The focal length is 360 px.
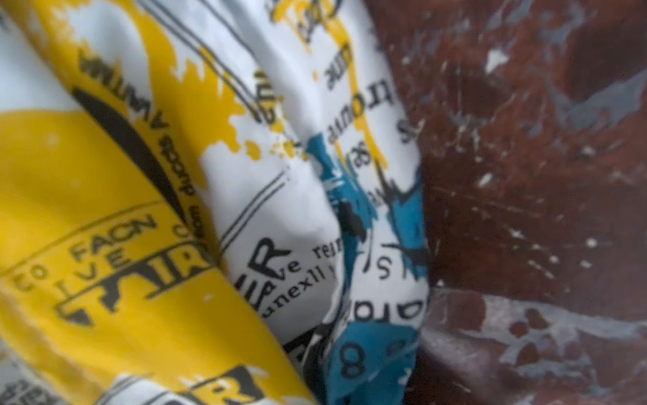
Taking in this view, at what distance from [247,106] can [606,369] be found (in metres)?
0.114

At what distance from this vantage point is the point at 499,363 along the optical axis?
0.311 feet

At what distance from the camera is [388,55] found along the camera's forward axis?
86 millimetres

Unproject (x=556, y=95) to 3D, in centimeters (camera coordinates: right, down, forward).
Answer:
(5.1, -2.2, 7.5)

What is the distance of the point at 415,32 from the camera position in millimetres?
83

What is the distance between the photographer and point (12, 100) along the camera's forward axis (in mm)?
81

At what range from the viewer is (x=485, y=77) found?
8.0 cm

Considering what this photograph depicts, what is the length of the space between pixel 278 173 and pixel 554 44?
0.069 meters

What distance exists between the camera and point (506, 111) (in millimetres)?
79

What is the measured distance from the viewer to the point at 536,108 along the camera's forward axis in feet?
0.253

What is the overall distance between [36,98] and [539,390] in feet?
0.447

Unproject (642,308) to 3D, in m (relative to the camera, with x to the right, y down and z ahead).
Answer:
(0.081, 0.025, 0.078)

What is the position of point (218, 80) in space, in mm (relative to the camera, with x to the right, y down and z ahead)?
(-23, -26, 91)

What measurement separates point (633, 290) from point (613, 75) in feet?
0.160

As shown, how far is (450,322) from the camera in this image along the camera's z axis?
3.82 inches

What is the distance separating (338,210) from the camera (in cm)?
9.5

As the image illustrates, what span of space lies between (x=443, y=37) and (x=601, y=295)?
7.1 cm

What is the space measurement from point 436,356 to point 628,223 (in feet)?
0.198
